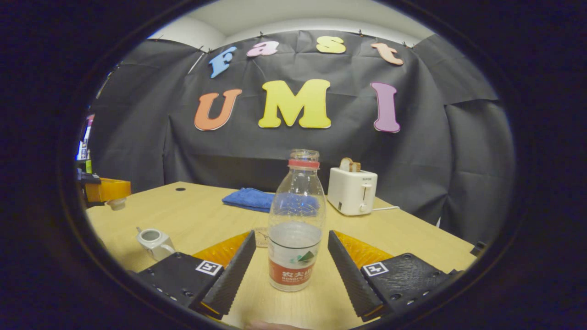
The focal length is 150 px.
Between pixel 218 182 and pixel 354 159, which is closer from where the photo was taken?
pixel 354 159

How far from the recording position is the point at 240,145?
732 millimetres

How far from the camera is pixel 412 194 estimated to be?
1.901 feet

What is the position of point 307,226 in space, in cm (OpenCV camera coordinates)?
(1.2, 6.3, 13.0)

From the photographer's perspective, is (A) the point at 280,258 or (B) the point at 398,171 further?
(B) the point at 398,171

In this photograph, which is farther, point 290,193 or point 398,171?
point 398,171

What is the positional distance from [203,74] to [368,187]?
1.46 m

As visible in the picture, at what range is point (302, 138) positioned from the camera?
679mm

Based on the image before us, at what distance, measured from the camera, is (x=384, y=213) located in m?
0.46

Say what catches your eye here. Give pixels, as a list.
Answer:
- lid (115, 204)
- teapot (153, 242)
- clear water bottle (297, 229)

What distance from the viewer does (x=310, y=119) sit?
0.66 m

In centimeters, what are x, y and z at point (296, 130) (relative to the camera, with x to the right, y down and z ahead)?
(0.7, -20.8, 68.2)

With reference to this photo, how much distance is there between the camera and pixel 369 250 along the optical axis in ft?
0.32

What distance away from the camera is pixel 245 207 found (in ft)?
1.58

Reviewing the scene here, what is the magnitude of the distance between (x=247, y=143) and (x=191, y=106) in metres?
0.66

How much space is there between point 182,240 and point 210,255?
0.25 metres

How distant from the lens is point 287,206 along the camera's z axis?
0.442 feet

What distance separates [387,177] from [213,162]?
0.95 meters
